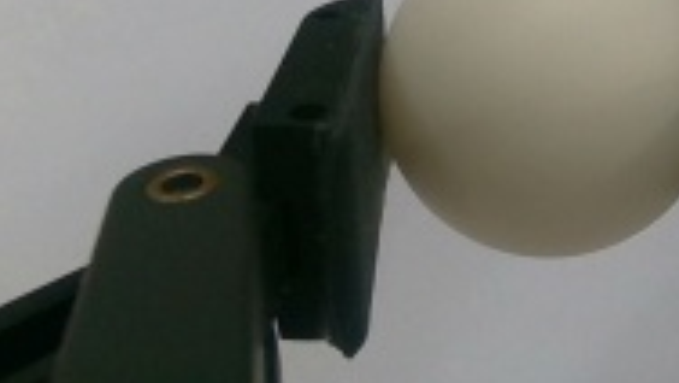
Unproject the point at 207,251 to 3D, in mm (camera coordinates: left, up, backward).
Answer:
(11, -5, -72)

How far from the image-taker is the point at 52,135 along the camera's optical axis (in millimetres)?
271

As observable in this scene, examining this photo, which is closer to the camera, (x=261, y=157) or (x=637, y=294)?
(x=261, y=157)

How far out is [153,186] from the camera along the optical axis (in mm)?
81

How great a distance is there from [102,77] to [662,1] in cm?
22.7

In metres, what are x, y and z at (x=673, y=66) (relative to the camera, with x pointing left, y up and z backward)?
(-0.041, 0.015, -0.091)

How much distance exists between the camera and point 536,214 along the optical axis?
0.316 ft

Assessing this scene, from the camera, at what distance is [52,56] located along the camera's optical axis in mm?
292

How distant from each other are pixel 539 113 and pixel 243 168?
0.035 meters

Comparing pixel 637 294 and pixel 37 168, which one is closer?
pixel 637 294

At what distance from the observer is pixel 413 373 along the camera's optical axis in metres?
0.218

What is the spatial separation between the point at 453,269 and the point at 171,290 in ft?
0.568

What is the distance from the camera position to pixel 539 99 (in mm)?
91

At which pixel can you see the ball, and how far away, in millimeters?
(550, 106), 90 millimeters

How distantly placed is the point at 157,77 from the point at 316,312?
0.683 ft

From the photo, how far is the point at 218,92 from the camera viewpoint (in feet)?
0.907

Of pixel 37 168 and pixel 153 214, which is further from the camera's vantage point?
pixel 37 168

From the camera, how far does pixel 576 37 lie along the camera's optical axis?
0.090m
